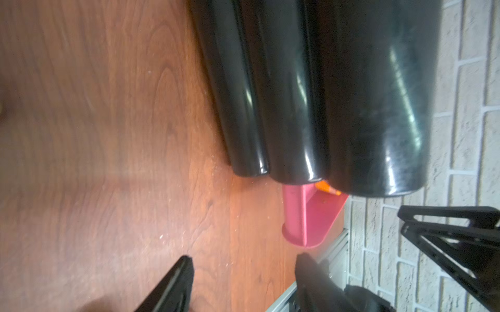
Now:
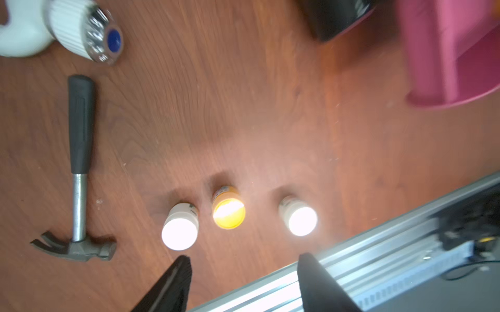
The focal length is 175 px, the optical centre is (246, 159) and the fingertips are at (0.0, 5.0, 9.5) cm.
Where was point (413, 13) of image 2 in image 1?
[290, 191]
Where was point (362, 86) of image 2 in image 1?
[254, 203]
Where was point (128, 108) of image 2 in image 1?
out of view
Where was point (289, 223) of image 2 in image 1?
out of view
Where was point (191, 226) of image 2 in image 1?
out of view
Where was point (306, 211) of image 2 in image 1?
out of view
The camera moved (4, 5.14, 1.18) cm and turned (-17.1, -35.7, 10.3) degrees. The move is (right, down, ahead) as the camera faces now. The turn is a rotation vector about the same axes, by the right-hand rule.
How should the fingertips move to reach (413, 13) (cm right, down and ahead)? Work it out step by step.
Match in image 1: (290, 191)
Lens distortion: small, but non-square pixels can throw off triangulation
Estimated depth ≈ 12.0 cm
Right of the camera ≈ 11.5 cm
Down from the camera ≈ -9.5 cm
Offset = (right, down, depth) - fingertips = (11.5, -9.5, 12.0) - (0.0, 5.0, 9.5) = (11.5, -14.5, 2.5) cm
If I closed now, would that point be between the fingertips? no
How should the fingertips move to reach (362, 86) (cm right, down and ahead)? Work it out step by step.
Match in image 1: (254, 203)
Lens distortion: small, but non-square pixels can throw off triangulation
Estimated depth ≈ 21.1 cm
Right of the camera ≈ 14.1 cm
Down from the camera ≈ -8.4 cm
Offset = (right, down, depth) - fingertips = (14.1, -8.4, 21.1) - (0.0, 5.0, 9.5) = (14.1, -13.4, 11.6) cm
If I closed now, would that point be between the fingertips? no
